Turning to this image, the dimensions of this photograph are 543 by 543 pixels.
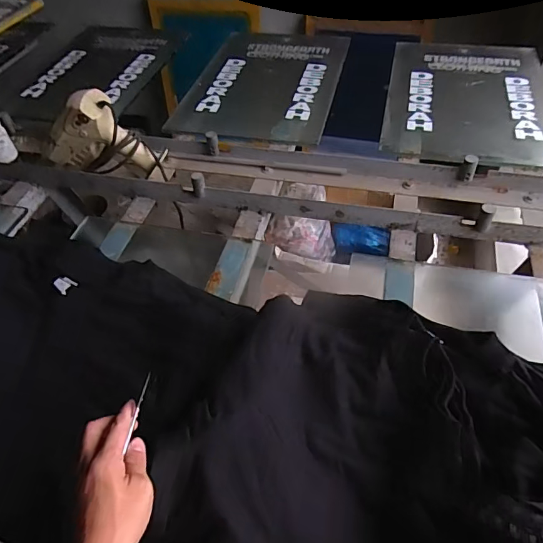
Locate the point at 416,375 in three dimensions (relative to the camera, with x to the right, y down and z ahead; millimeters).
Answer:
(182, 130, 549)

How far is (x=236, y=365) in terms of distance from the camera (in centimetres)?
56.3

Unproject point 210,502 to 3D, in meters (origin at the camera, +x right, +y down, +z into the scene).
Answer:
(-0.062, 0.234, 0.443)

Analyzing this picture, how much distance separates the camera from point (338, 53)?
1.423m

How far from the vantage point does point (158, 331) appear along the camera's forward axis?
2.168ft

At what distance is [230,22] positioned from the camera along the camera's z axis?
7.955ft

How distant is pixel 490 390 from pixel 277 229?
124.0 centimetres

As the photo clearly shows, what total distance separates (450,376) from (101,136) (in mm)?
846

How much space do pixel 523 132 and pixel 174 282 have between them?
0.911m

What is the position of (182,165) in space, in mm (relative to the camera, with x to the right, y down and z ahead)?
(-217, -260, 1070)

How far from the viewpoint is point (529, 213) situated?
925 mm

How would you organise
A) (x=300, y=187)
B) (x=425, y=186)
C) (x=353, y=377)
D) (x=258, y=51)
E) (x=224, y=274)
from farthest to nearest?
(x=300, y=187), (x=258, y=51), (x=425, y=186), (x=224, y=274), (x=353, y=377)

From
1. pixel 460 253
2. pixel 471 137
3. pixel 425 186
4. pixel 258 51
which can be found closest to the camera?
pixel 425 186

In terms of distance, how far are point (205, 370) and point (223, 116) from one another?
0.837m

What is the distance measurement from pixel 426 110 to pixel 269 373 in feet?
2.996

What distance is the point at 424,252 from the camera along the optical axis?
5.369 ft

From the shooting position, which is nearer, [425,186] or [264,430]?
[264,430]

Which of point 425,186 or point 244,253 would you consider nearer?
point 244,253

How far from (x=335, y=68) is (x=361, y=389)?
1.107 meters

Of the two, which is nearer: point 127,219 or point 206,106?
point 127,219

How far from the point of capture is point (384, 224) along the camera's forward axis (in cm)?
86.3

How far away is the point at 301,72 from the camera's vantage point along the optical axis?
1.326 meters

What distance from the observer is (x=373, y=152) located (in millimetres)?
1034
